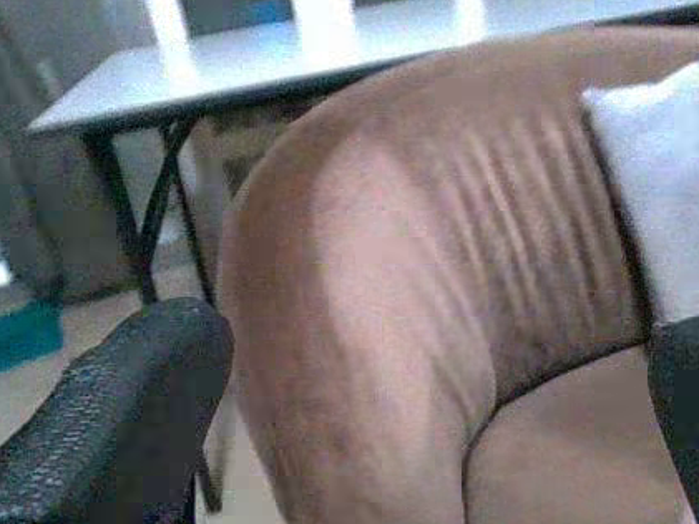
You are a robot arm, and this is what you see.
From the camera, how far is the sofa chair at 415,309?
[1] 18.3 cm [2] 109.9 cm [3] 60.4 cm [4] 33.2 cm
3
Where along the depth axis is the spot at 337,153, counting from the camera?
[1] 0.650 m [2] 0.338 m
1
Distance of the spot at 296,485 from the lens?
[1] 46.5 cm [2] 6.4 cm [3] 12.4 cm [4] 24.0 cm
1
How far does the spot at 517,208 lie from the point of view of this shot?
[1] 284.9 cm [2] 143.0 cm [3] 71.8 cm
3
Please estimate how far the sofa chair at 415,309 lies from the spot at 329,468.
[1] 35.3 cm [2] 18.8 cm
2
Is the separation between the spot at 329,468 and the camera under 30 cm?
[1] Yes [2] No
2
